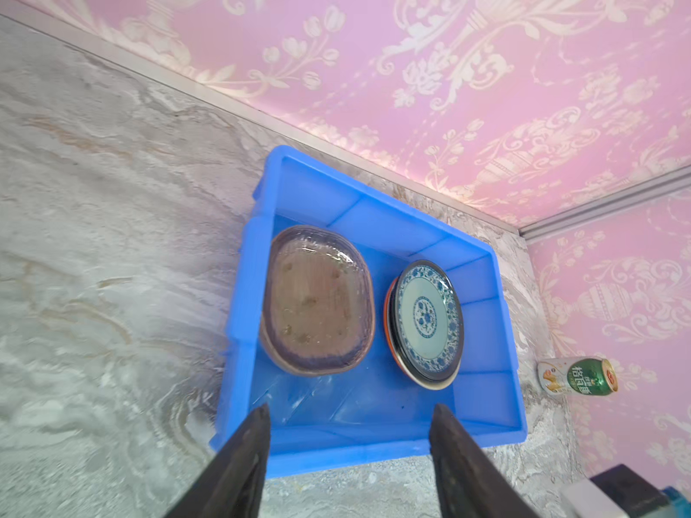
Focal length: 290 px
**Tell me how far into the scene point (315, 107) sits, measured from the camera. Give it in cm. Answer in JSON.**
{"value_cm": 40.7}

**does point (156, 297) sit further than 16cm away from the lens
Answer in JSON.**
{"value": true}

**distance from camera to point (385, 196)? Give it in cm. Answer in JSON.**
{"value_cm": 33.3}

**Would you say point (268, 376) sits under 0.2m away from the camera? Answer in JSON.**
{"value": false}

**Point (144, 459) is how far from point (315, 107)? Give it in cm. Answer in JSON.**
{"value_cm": 40.3}

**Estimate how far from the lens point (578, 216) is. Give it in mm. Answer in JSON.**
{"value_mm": 709}

